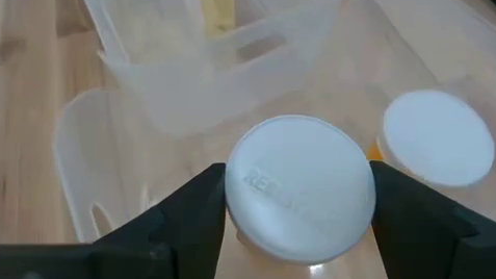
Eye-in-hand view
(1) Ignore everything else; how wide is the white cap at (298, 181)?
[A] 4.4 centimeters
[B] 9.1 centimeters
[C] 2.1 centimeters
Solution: [A] 4.4 centimeters
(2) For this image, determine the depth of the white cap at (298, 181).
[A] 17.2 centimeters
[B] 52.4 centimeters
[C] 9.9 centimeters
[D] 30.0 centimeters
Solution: [C] 9.9 centimeters
